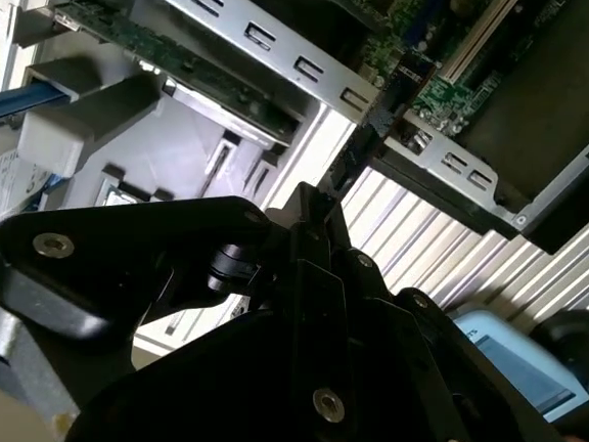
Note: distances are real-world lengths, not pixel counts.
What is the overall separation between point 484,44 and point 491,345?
287mm

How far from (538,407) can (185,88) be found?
20.12 inches

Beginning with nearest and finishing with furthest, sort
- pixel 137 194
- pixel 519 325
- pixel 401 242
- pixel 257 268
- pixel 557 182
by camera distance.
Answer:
pixel 257 268 < pixel 557 182 < pixel 137 194 < pixel 401 242 < pixel 519 325

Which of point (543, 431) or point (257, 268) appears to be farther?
point (257, 268)

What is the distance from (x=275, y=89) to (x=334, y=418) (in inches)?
11.66

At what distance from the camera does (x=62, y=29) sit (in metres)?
0.243

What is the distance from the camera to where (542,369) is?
426mm

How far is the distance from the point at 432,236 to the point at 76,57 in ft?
1.124

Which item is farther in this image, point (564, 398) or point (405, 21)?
point (564, 398)

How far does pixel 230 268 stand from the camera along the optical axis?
4.14 inches

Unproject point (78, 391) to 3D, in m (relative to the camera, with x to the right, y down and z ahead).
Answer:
(-0.033, 0.026, 0.062)

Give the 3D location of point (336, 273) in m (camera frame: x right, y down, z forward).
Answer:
(0.013, 0.016, 0.122)

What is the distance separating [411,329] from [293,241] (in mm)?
39

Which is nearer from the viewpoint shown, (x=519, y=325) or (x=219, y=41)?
(x=219, y=41)

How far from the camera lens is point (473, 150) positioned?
0.307 metres

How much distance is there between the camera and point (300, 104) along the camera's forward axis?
0.330m

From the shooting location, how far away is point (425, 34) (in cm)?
29.4

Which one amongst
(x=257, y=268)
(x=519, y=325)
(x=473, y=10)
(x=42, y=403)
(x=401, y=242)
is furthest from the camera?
(x=519, y=325)

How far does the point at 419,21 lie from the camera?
29.1 centimetres

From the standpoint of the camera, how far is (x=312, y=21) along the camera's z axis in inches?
6.57

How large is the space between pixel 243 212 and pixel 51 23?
0.673ft

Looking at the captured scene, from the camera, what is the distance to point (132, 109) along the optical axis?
0.284 m

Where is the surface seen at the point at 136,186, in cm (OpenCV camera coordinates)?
(-14.2, -3.1, 36.5)
